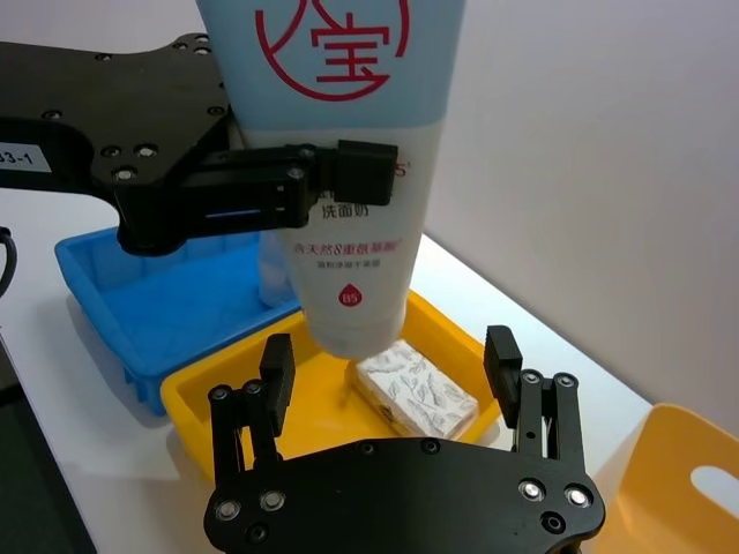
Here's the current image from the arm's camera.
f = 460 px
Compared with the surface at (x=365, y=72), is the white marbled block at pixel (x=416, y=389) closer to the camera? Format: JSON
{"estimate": false}
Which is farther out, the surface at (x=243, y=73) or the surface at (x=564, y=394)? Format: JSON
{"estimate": "surface at (x=564, y=394)"}
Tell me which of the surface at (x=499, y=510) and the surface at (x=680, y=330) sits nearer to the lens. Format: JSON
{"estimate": "surface at (x=499, y=510)"}
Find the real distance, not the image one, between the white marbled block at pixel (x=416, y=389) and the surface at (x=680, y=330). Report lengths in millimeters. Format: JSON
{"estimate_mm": 293}
